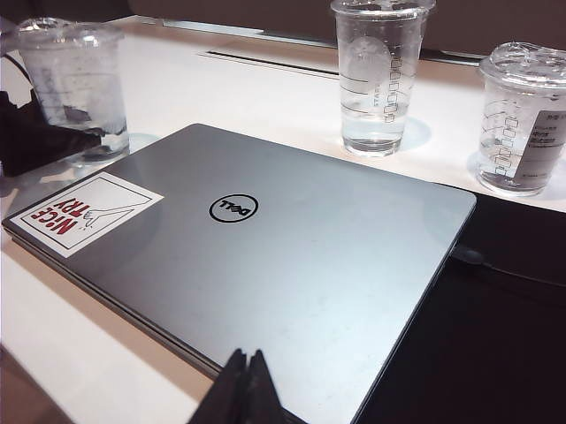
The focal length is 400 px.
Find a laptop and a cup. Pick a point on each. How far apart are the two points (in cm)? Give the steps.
Laptop: at (226, 240), depth ≈ 29.1 cm
Cup: at (523, 125), depth ≈ 31.6 cm
Difference in the image plane ≈ 24.5 cm
Depth difference = 31.6 - 29.1 = 2.5 cm
Total distance = √(difference in the image plane² + depth difference²) = √(24.5² + 2.5²) = 24.6 cm
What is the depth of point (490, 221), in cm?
32.2
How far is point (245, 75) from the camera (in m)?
0.673
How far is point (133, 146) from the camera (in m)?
0.475
